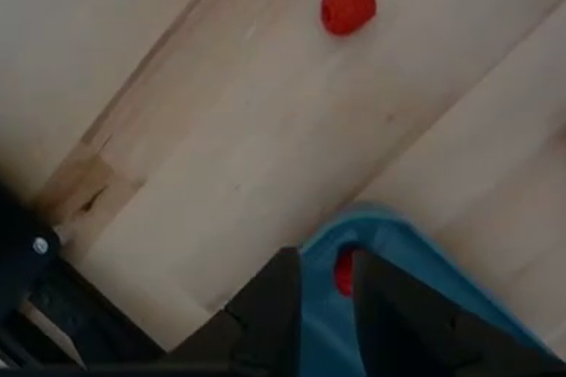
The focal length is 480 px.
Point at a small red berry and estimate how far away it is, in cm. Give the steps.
Location: (349, 3)
Edges: (321, 11), (375, 11)
Size in pixels = 375 - 321 = 54 px
True size ~ 2.7 cm
Distance from the camera = focal length * true size / size in pixels = 480 * 2.7 / 54 = 24.0 cm
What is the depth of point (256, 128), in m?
0.265
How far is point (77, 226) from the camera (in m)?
0.297
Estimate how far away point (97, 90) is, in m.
0.273
